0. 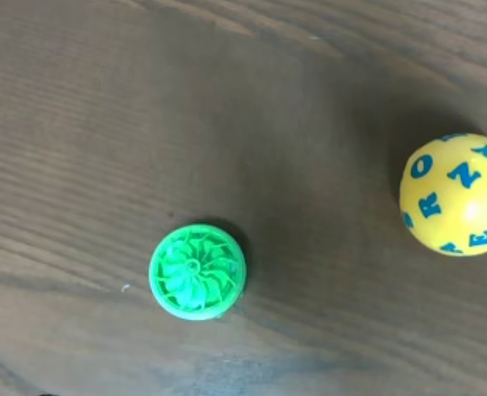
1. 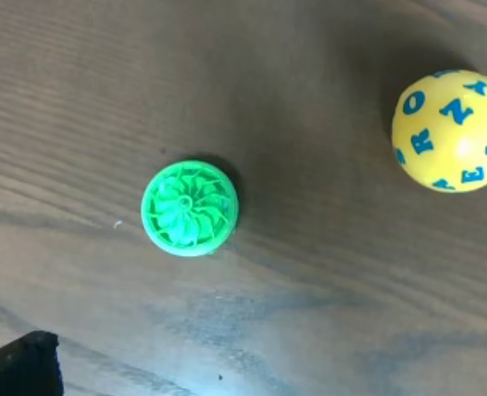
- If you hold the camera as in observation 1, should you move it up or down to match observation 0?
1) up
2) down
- 1
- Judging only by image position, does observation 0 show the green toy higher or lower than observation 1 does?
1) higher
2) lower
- 2
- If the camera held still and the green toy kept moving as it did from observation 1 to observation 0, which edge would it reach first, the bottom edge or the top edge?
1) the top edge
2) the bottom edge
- 2
